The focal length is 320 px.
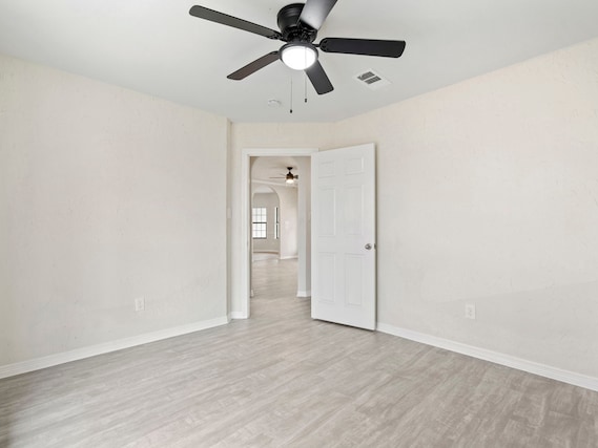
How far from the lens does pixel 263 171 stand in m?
8.80

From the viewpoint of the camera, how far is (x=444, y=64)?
2716 millimetres

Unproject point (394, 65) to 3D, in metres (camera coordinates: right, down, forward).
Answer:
(0.81, -1.35, 2.73)

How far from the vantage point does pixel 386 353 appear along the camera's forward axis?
9.97ft

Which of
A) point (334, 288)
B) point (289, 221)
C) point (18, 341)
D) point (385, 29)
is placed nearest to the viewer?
point (385, 29)

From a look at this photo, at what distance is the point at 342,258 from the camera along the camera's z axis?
396 cm

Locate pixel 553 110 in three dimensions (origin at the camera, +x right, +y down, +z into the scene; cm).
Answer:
(202, -90, 254)

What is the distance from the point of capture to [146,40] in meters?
2.36

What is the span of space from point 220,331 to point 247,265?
35.5 inches

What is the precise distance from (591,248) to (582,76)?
129cm

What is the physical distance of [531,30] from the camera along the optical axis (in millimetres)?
2246

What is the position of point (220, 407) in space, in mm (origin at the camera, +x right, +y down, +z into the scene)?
(-516, 1208, 2128)

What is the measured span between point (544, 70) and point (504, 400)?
8.30 ft

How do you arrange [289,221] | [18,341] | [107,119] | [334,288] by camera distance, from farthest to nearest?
[289,221], [334,288], [107,119], [18,341]

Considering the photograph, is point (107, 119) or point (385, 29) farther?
point (107, 119)

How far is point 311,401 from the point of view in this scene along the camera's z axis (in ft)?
7.19

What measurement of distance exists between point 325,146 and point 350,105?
0.73 metres

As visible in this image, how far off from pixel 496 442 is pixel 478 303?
137cm

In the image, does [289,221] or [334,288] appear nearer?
[334,288]

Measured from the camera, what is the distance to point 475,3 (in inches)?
77.3

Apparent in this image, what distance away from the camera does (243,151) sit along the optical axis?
4.23 meters

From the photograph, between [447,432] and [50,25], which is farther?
[50,25]

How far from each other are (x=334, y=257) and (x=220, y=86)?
231 centimetres
